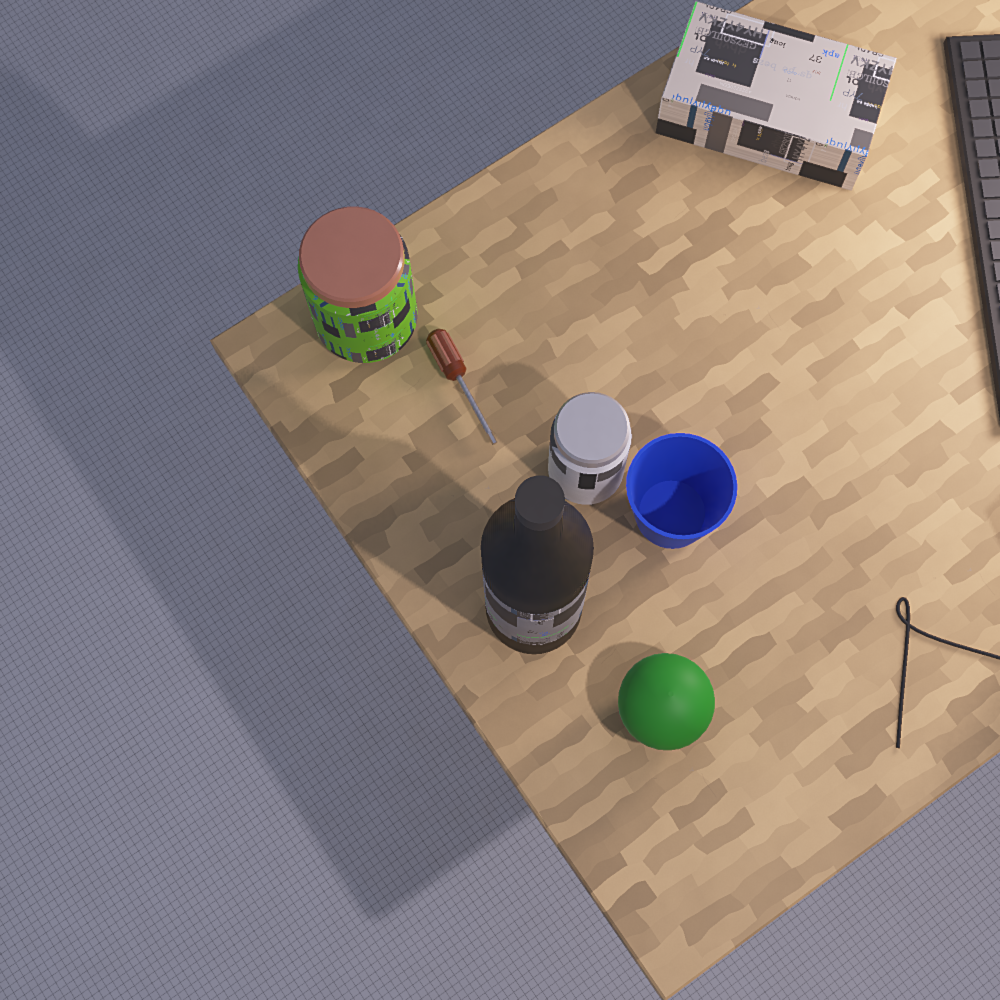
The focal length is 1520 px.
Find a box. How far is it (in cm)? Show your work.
Pixel: (774, 95)
Edge pixels: (673, 65), (875, 124)
Apparent size = sqrt((875 - 673)^2 + (124 - 65)^2) = 210 px
Real size ≈ 17.4 cm
Depth = focal length * real size / apparent size = 1520 * 17.4 / 210 = 125.9 cm
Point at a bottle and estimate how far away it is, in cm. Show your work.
Pixel: (536, 567)
Edge pixels: (482, 564), (591, 564)
Apparent size = 591 - 482 = 109 px
Real size ≈ 7.2 cm
Depth = focal length * real size / apparent size = 1520 * 7.2 / 109 = 100.4 cm
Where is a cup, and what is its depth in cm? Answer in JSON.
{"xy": [680, 489], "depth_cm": 121.8}
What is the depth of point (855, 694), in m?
1.175
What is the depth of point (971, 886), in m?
1.762
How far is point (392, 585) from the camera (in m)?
1.202
